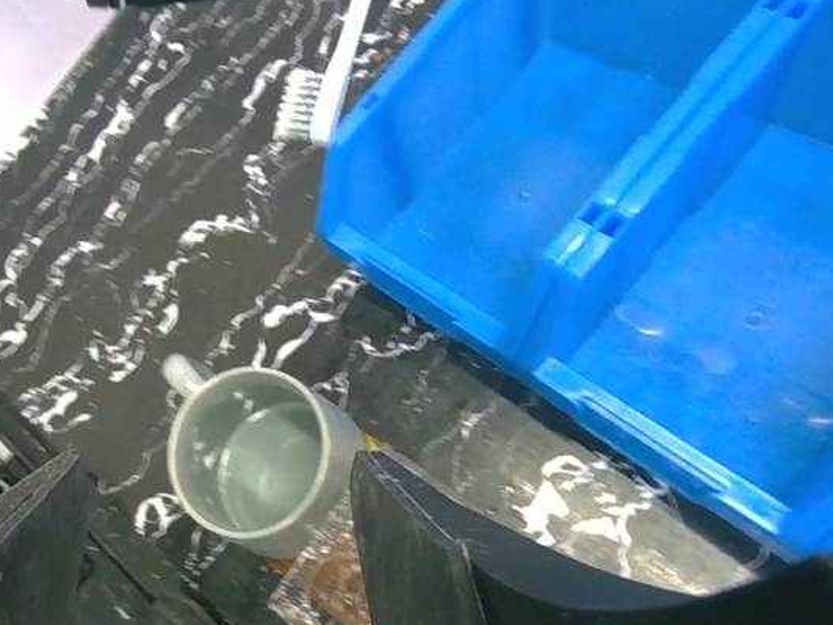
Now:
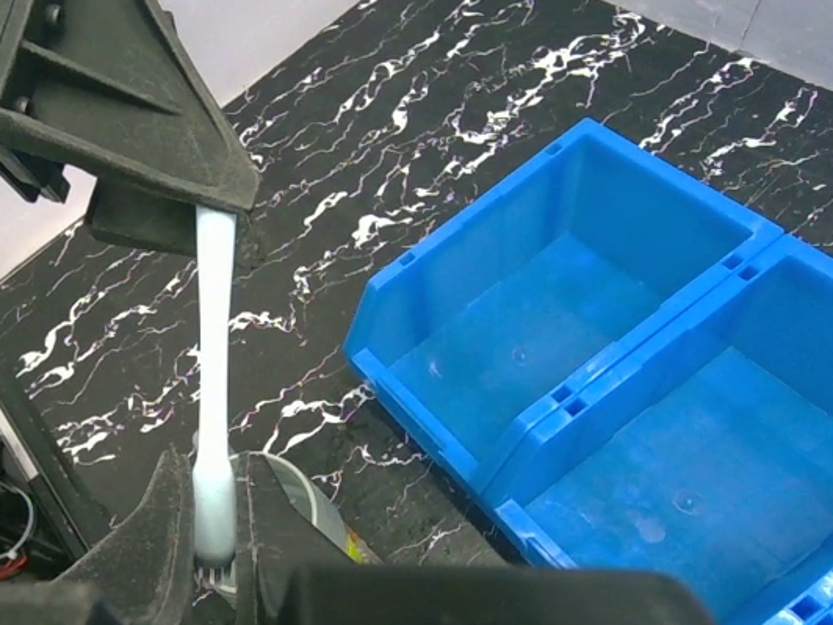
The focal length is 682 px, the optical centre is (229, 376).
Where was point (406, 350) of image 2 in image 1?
[390, 217]
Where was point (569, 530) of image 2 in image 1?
[623, 379]
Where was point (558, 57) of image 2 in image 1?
out of view
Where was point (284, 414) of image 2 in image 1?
[266, 324]
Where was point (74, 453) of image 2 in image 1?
[45, 422]
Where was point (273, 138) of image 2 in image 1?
[190, 20]
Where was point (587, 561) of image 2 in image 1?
[653, 411]
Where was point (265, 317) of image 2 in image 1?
[223, 221]
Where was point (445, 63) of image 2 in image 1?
out of view
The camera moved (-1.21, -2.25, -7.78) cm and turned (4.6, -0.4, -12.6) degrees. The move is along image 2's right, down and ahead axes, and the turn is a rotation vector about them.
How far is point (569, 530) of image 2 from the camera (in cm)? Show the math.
Same point in image 1: (623, 379)
Lens distortion: small
With the camera's turn undone = (623, 379) rotated by (-4.6, 0.4, 12.6) degrees = (616, 521)
Disparity in x = 616 - 569 = 47 px
Pixels from centre = 616 - 229 = 387 px
Depth = (focal length · move right - pixels from centre · move ahead) / disparity = (682 · (-1.21) - 387 · (-7.78)) / 47 = (-825.22 - (-3010.86)) / 47 = 2185.64 / 47 = 46.5 cm
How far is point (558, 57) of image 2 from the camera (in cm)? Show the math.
Same point in image 1: out of view, so can't triangulate
Depth ≈ 66.7 cm
